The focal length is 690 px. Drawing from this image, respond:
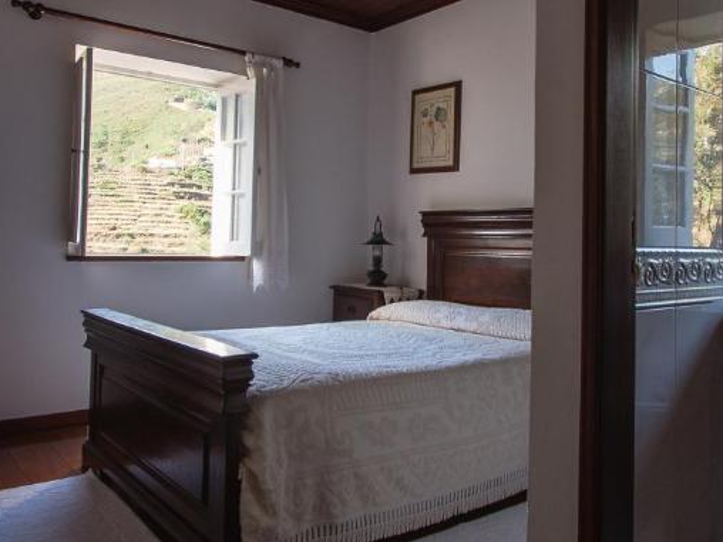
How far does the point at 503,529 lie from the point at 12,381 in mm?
2591

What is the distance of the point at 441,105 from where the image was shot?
4394mm

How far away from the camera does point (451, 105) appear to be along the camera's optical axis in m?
4.31

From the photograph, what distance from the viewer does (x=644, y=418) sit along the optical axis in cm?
163

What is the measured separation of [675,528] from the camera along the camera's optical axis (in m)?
1.76

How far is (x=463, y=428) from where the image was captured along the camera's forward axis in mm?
2519

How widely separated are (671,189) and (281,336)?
1866 mm

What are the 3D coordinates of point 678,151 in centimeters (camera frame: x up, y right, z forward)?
(32, 86, 178)

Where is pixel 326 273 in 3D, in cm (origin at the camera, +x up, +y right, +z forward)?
(-1, -23, 487)

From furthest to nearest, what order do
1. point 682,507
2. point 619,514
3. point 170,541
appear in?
point 170,541 → point 682,507 → point 619,514

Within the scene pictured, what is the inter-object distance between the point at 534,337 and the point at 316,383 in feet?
2.76

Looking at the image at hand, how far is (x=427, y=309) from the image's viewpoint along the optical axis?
3.64 m

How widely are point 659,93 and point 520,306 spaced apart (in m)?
2.14

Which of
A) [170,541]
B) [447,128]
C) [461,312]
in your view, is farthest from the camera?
[447,128]

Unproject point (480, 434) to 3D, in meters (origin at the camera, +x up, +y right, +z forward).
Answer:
(-0.60, 0.45, 2.57)

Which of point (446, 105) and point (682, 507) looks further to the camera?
point (446, 105)

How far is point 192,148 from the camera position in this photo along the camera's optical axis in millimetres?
4489

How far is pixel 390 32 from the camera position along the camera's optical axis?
481cm

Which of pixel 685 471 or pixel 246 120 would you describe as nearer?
pixel 685 471

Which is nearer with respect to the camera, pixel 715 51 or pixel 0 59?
pixel 715 51

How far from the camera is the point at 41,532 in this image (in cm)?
250

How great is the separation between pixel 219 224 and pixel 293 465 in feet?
8.77

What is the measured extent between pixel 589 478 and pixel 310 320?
3.46 metres
